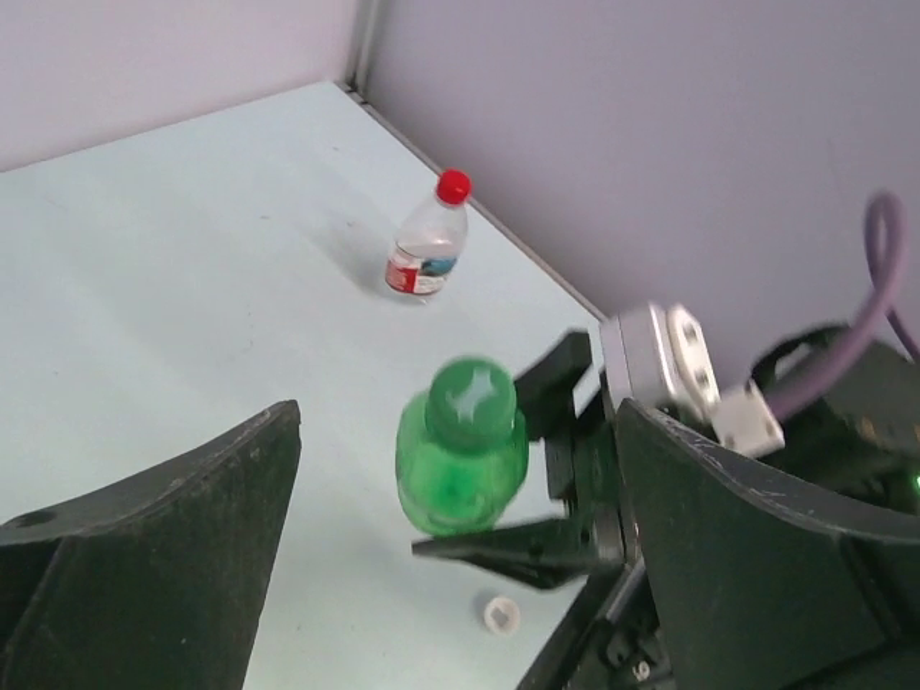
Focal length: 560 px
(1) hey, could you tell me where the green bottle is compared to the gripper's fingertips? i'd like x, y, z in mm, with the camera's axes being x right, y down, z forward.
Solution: [1, 12, 39]
